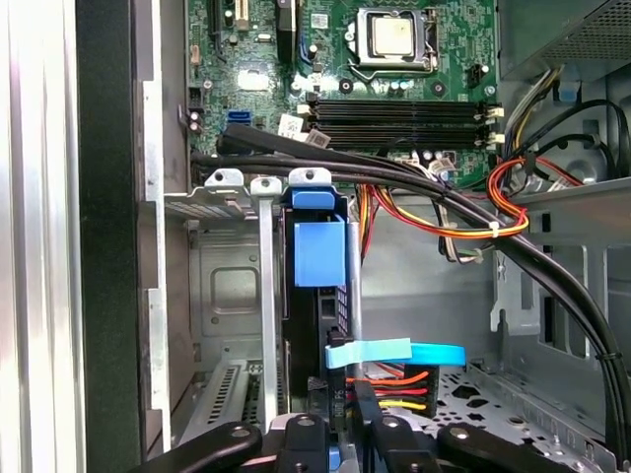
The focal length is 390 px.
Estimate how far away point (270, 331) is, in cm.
16.0
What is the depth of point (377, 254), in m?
0.324
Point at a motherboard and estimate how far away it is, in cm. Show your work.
Position in the image: (392, 78)
Opposite edges: (188, 92), (495, 92)
Size in the image = 495 − 188 = 307 px
Real size ≈ 24.4 cm
Depth = focal length × real size ÷ size in the image = 390 × 24.4 ÷ 307 = 31.0 cm
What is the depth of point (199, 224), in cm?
30.8
